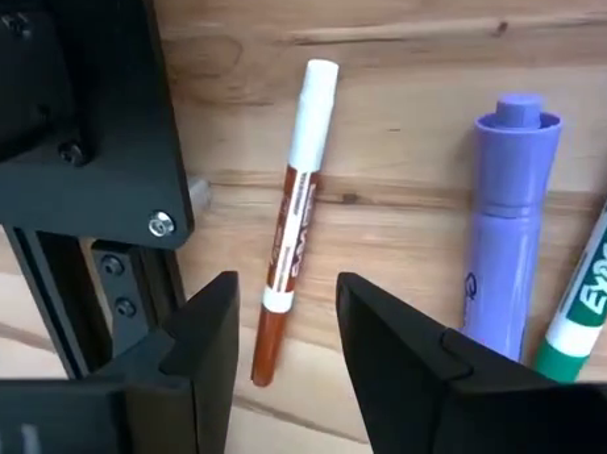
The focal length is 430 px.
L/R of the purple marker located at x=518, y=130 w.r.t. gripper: right
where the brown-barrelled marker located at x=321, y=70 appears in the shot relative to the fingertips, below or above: above
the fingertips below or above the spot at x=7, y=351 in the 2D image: above
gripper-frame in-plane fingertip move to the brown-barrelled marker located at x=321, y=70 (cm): right: 0.8; up: 5.4
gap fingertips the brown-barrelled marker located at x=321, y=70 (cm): 6.1
